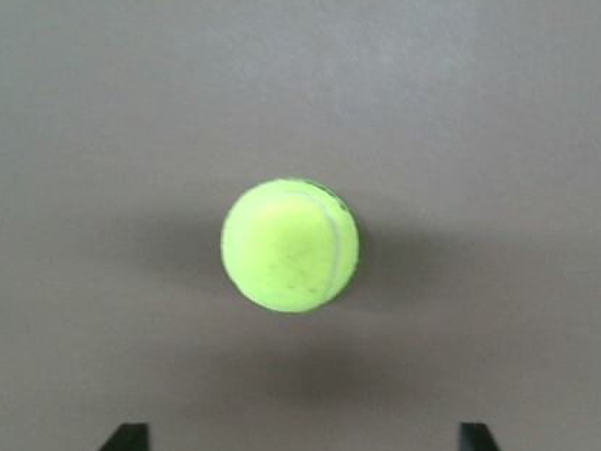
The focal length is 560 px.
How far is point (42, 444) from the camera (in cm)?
32.2
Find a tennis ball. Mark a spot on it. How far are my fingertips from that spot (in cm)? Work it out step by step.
Where the fingertips would meet: at (305, 436), depth ≈ 16.4 cm
Tennis ball: at (288, 237), depth ≈ 26.1 cm
Ahead = object depth - fingertip depth = 26.1 - 16.4 = 9.7 cm
Right of the fingertips ≈ -1.4 cm
Down from the fingertips ≈ -5.7 cm
Distance = √(ahead² + right² + down²) = √(9.7² + (-1.4)² + (-5.7)²) = 11.3 cm
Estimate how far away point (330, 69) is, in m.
0.286
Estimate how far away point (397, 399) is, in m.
0.314
